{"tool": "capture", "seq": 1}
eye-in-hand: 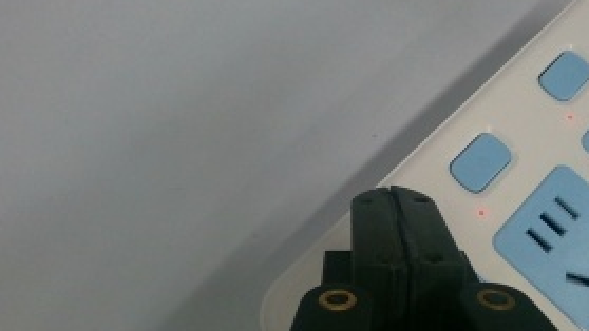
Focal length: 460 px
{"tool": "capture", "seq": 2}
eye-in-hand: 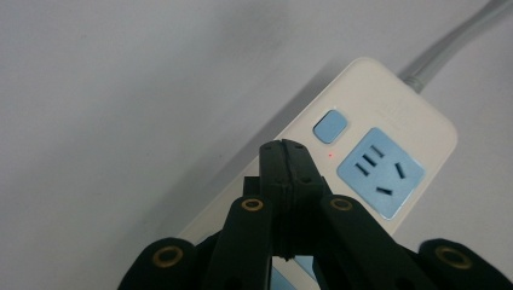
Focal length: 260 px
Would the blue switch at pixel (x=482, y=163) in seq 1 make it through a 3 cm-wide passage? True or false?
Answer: true
